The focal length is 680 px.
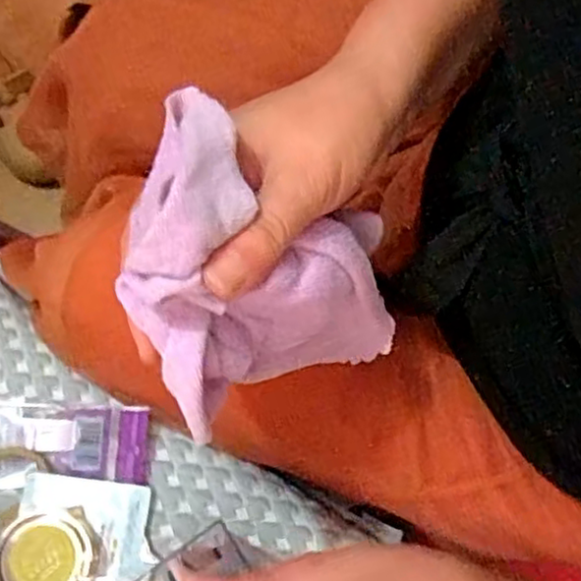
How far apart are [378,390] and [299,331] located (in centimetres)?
11.4

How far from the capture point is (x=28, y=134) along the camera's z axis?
0.665m

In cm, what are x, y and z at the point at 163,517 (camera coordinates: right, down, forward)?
(-7.2, 13.0, 39.1)

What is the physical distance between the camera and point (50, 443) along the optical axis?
1.287 feet

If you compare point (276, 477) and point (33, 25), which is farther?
point (33, 25)

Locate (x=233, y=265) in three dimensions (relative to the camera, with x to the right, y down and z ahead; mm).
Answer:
(-20, -9, 239)

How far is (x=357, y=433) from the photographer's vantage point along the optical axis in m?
0.393

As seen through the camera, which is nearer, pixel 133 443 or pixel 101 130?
pixel 133 443

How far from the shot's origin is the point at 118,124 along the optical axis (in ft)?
1.570

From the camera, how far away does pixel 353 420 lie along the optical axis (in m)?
0.392

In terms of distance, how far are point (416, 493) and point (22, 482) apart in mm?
228

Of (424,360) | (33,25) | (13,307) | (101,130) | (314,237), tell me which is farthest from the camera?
(33,25)

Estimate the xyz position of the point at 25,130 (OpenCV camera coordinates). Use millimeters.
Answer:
(-259, -156, 667)

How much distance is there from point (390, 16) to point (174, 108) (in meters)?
0.111

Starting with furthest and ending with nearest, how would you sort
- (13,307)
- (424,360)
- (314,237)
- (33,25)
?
(33,25) → (13,307) → (424,360) → (314,237)

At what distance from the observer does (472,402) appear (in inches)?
15.39

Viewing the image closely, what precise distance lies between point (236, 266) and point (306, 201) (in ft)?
0.126

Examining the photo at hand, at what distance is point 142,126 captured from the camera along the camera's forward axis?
47.5 centimetres

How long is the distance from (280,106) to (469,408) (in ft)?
0.699

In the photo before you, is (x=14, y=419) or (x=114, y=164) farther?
(x=114, y=164)

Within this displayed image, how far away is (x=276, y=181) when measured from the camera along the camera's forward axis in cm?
25.8

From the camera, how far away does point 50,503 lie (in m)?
0.378

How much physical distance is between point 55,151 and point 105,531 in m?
0.375
